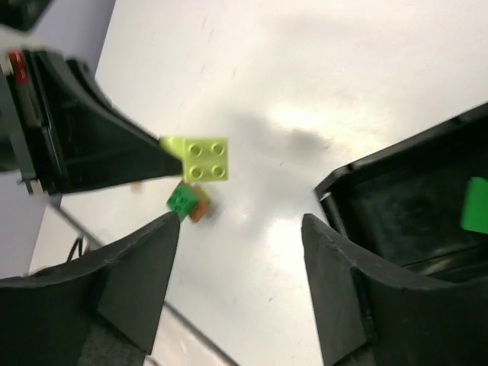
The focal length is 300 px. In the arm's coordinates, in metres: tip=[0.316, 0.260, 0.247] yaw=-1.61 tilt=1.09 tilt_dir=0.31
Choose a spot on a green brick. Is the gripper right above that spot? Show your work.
Green brick: at (181, 201)
Where the gripper would land: (356, 215)
Offset right in the picture ≈ -0.226 m
Offset up in the picture ≈ 0.018 m
Picture right, in the arm's axes = (cos(yaw), sin(yaw)) = (cos(-1.61), sin(-1.61)) = (-0.039, -0.999)
Picture up, in the arm's axes = (-sin(yaw), cos(yaw)) = (0.999, -0.039)
Move = offset right × picture right + offset up × picture up = -0.226 × (-0.039, -0.999) + 0.018 × (0.999, -0.039) = (0.027, 0.225) m
Target = tip + move = (0.316, 0.260) + (0.027, 0.225) = (0.343, 0.485) m
Length of the move = √(0.027² + 0.225²) = 0.227 m
Lined up (within 0.02 m)? 0.227 ≥ 0.02, so no
